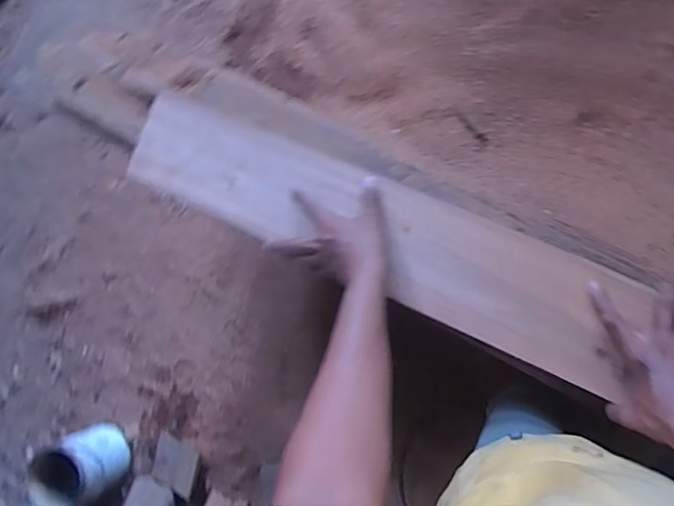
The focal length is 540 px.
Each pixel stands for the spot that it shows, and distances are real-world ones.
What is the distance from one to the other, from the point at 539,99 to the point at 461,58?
14.5cm

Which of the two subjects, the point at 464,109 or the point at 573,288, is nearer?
the point at 573,288

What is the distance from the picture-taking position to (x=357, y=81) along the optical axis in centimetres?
97.9

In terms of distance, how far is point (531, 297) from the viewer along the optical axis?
645 mm

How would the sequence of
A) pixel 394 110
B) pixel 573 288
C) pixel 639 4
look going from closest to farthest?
1. pixel 573 288
2. pixel 639 4
3. pixel 394 110

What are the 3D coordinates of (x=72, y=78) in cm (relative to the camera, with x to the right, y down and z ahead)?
(-42.7, -28.9, 93.7)

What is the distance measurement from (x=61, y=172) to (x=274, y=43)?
0.834 m

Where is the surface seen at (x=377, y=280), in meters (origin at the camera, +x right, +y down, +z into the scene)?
(0.048, 0.030, 0.606)

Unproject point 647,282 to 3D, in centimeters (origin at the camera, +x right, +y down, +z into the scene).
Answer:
(35.8, 3.4, 58.4)

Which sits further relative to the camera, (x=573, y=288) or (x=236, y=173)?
(x=236, y=173)

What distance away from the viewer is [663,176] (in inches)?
28.57

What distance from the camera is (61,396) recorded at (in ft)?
5.401

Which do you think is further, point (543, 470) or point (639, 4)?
point (639, 4)

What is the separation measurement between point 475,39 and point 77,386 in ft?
4.633

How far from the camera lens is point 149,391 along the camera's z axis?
157.6 cm

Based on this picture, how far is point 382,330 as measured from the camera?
580mm

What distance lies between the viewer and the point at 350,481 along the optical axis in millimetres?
438

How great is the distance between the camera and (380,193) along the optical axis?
26.90 inches

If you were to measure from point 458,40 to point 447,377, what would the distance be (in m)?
0.767

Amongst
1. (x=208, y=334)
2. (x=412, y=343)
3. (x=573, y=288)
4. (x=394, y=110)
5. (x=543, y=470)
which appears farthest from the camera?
(x=208, y=334)

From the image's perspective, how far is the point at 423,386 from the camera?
4.224ft

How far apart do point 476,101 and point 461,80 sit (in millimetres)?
45

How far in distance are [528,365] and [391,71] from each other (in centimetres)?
55.3
